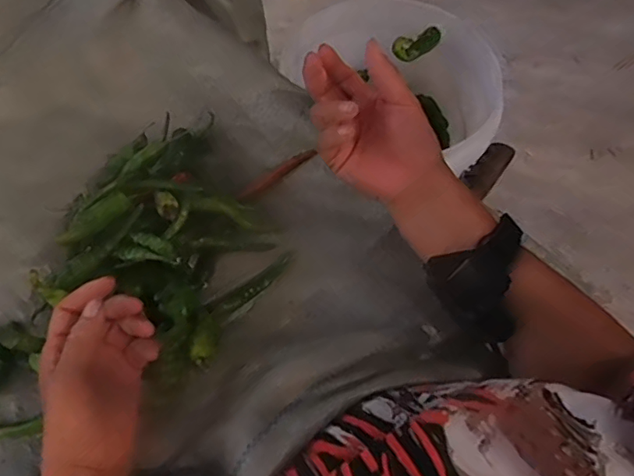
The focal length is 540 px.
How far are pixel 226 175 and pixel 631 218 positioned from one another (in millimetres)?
894

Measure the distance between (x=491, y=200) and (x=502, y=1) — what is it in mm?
821

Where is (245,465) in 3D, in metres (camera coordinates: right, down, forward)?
(-0.051, 0.152, 0.383)

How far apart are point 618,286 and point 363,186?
0.789 m

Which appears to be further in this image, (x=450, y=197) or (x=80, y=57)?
(x=80, y=57)

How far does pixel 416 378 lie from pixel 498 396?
120 millimetres

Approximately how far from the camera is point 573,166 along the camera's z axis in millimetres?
1165

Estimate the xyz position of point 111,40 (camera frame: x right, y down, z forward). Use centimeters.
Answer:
(-21.7, -20.8, 52.7)

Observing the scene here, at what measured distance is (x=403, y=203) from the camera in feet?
1.404

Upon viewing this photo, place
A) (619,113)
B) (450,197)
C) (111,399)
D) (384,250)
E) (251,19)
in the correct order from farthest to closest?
(619,113) → (251,19) → (384,250) → (450,197) → (111,399)

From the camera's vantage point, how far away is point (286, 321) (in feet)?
1.551

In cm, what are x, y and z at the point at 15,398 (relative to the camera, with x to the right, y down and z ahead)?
(-24.9, 13.0, 44.1)

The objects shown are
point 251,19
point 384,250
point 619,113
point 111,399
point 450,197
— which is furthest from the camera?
point 619,113

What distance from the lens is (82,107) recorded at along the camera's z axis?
0.537m

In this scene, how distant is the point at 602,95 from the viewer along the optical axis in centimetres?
126.5

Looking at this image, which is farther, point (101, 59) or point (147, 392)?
point (101, 59)

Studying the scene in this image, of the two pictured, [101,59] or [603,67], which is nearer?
[101,59]

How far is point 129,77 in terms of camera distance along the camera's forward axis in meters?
0.532

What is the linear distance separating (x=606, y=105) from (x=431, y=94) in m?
0.711

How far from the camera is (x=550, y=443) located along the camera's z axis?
11.35 inches

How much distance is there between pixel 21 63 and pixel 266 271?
35.2cm

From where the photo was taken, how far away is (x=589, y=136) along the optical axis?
3.953 feet

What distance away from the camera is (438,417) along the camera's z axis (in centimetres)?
33.7
